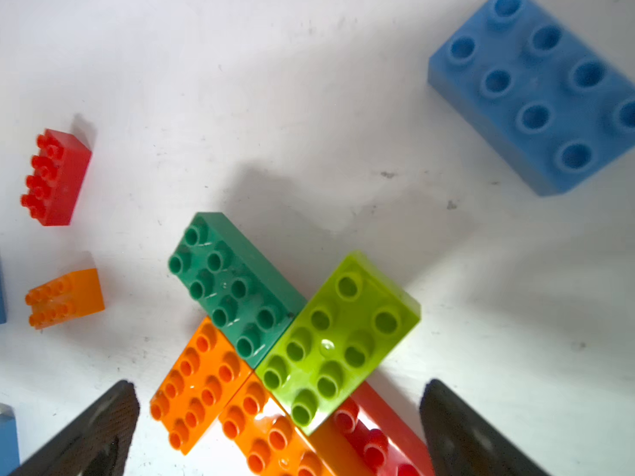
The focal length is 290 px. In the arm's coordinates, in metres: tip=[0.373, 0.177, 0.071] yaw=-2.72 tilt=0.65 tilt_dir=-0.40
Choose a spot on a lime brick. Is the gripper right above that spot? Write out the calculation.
Lime brick: pixel (337, 332)
Spot straight below the gripper: (305, 368)
Offset right in the picture ≈ 0.014 m
Offset up in the picture ≈ 0.016 m
Picture right, in the arm's axes = (cos(yaw), sin(yaw)) = (cos(-2.72), sin(-2.72)) = (-0.912, -0.409)
Picture up, in the arm's axes = (-sin(yaw), cos(yaw)) = (0.409, -0.912)
Move = offset right * picture right + offset up * picture up = 0.014 * (-0.912, -0.409) + 0.016 * (0.409, -0.912) = (-0.006, -0.020) m
Target = tip + move = (0.373, 0.177) + (-0.006, -0.020) = (0.367, 0.157) m
Distance to move = sqrt((-0.006)^2 + (-0.020)^2) = 0.021 m
Lined up (within 0.02 m)? 0.021 >= 0.02, so no
